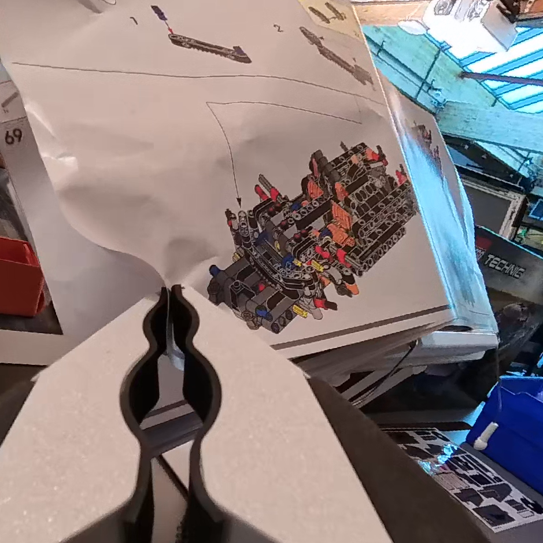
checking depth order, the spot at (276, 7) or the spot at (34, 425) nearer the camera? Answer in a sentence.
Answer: Comparing the spot at (276, 7) and the spot at (34, 425), the smaller distance from the camera belongs to the spot at (34, 425).
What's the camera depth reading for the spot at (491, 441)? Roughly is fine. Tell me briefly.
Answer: The spot at (491, 441) sits 69 cm from the camera.
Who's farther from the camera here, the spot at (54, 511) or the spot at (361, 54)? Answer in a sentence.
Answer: As for the spot at (54, 511) and the spot at (361, 54), the farther away is the spot at (361, 54).
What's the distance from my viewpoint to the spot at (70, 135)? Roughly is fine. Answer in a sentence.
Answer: In this image, the depth of the spot at (70, 135) is roughly 15 cm.
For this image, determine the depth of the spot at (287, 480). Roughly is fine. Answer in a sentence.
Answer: The z-distance from the camera to the spot at (287, 480) is 7 cm.
